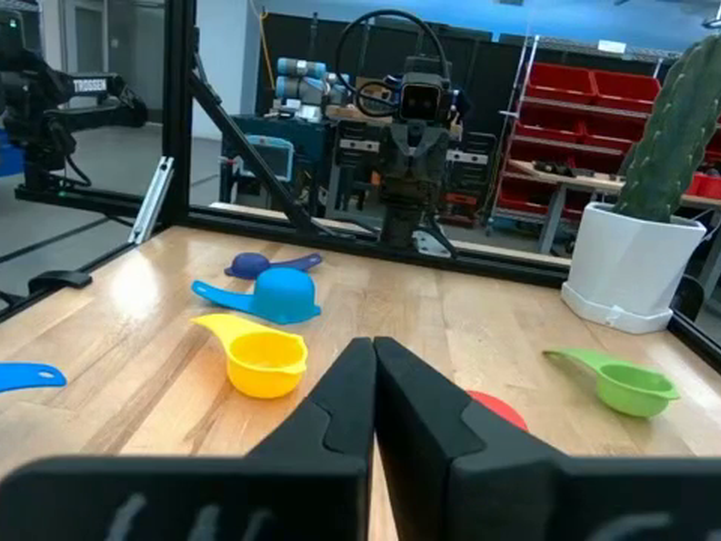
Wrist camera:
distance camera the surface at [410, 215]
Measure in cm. around 74.2 centimeters
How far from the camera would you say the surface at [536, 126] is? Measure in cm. around 380.8 centimeters
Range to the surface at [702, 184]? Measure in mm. around 3060 millimeters
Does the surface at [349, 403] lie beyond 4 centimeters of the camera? yes
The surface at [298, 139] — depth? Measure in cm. around 293.3 centimeters
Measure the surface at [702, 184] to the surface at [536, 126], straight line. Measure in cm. around 118.0 centimeters
